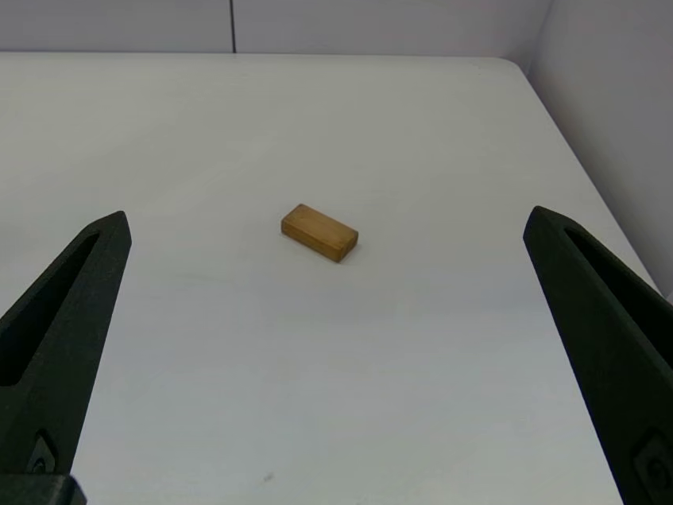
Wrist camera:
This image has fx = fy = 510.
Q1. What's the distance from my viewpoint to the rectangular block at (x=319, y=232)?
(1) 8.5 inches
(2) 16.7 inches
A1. 2

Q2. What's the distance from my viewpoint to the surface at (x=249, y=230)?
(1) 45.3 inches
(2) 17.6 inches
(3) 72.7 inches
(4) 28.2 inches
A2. 2

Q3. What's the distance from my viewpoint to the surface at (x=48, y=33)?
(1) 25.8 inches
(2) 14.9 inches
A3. 1

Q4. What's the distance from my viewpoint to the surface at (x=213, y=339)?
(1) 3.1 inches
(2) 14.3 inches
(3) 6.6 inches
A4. 2

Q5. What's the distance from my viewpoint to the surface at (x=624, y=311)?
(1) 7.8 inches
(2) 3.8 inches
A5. 2

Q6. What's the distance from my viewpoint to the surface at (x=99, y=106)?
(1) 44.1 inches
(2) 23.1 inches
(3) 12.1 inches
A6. 2

